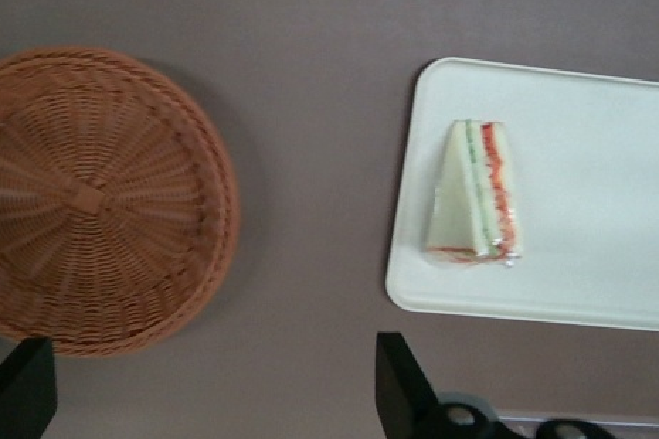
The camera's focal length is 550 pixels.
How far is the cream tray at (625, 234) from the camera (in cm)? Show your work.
Actual size ~ 26.8 cm
Edge pixels: (555, 322), (585, 74)
Apparent size = sqrt((585 - 555)**2 + (322 - 74)**2) = 250 px
Depth = focal length * actual size / apparent size = 550 * 26.8 / 250 = 59.0 cm
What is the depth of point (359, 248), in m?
0.578
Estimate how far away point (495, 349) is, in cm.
60.4
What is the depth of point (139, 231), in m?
0.551
